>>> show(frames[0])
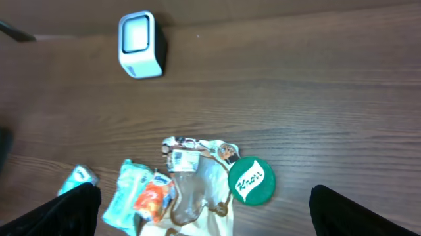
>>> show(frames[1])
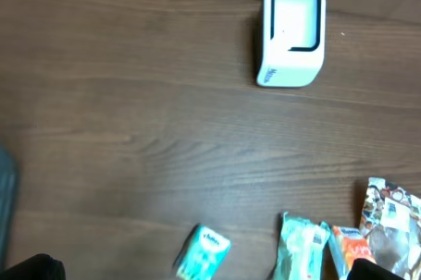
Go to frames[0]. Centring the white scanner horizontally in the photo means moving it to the right.
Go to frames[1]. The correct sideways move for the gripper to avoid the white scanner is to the left.
